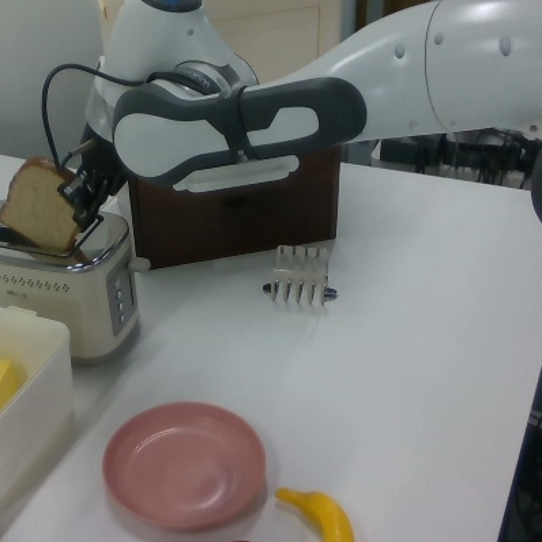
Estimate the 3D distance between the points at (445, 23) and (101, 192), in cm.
49.2
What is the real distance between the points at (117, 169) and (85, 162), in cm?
4.1
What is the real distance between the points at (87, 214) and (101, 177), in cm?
8.0
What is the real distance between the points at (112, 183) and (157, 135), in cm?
27.6
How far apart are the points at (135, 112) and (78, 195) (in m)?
0.24
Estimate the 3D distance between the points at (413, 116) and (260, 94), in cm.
12.8
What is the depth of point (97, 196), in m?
1.03
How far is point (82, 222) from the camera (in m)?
1.09
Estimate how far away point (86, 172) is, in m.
1.00
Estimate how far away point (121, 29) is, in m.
0.85
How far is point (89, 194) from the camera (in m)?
1.04
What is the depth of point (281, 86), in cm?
71.3
